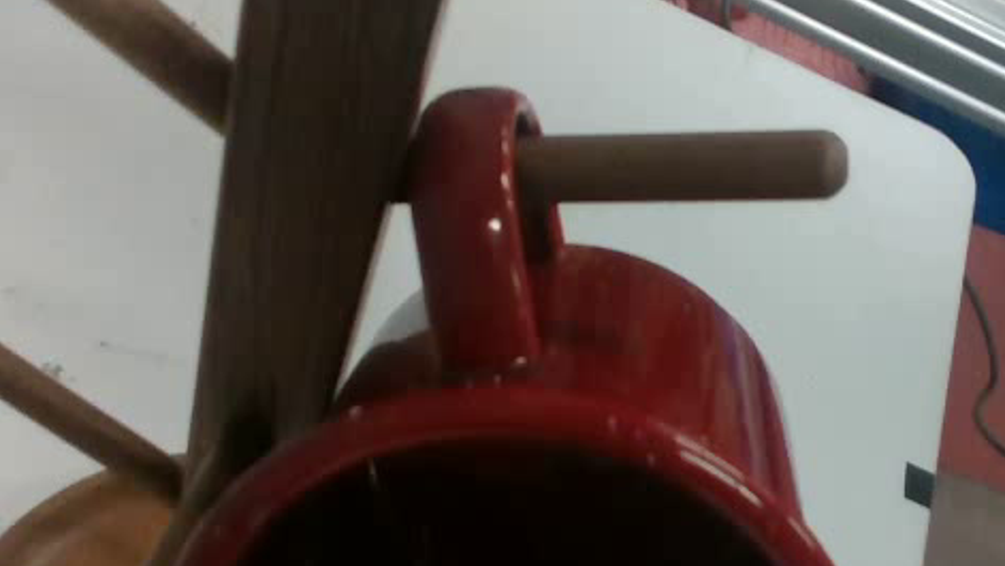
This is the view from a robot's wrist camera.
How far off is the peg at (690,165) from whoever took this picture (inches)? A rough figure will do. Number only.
7

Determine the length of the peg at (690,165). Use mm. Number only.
45

